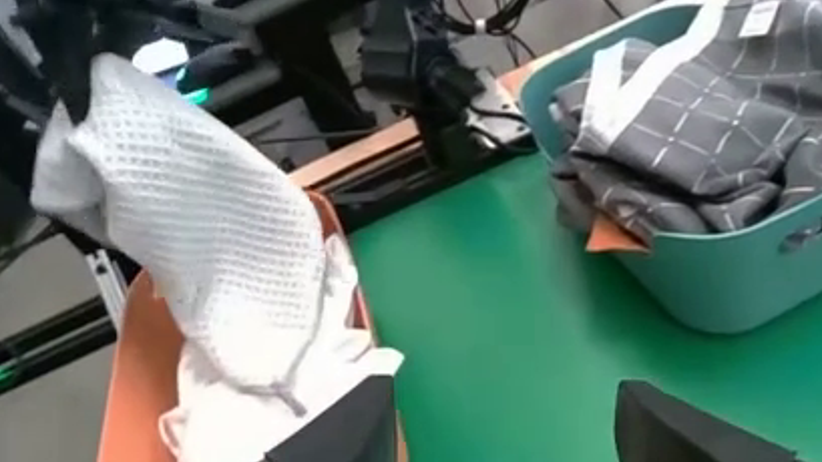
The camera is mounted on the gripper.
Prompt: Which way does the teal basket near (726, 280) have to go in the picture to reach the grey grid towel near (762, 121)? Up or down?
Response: up

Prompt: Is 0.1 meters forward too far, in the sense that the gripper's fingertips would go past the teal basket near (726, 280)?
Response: No

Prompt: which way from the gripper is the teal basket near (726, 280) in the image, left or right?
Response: right

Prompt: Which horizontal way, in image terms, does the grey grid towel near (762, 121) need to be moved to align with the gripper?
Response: left

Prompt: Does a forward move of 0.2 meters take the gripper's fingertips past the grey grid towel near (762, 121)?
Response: No

